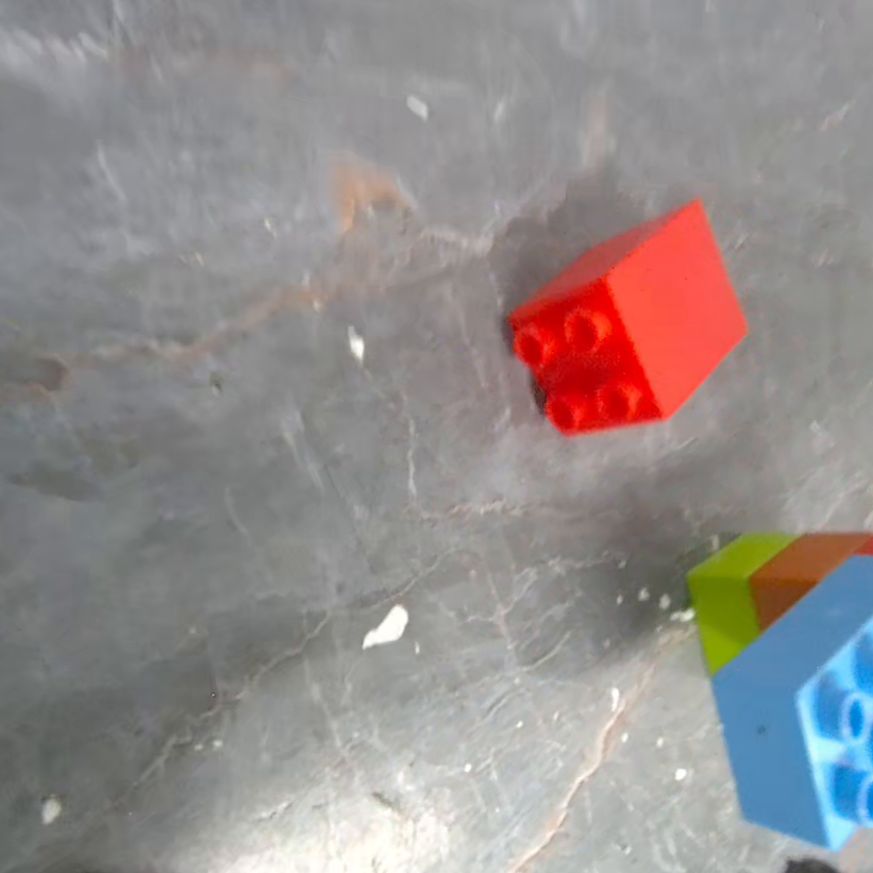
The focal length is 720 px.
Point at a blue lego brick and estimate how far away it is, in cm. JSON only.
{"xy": [833, 711], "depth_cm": 13.0}
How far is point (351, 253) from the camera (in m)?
0.144
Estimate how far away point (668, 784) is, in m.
0.196
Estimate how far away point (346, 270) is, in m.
0.143
